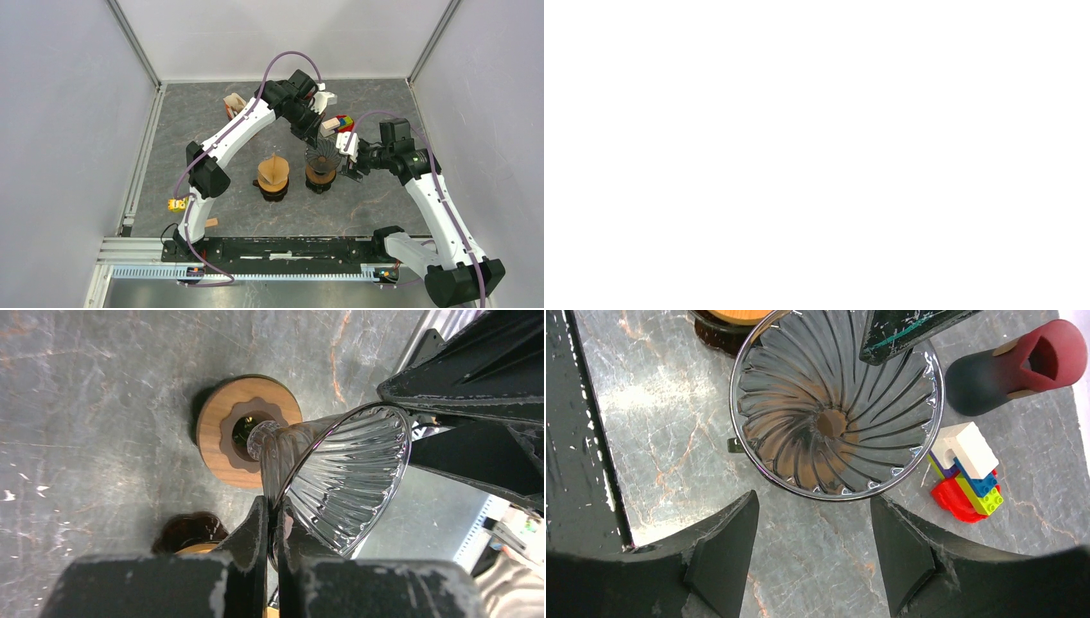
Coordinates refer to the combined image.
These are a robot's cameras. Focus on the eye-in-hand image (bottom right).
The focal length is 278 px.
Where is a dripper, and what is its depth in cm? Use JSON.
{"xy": [835, 407], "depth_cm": 17.2}
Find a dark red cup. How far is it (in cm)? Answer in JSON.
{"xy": [1020, 367], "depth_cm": 29.3}
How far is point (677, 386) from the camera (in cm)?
31.8
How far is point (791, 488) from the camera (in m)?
0.14
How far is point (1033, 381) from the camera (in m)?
0.30
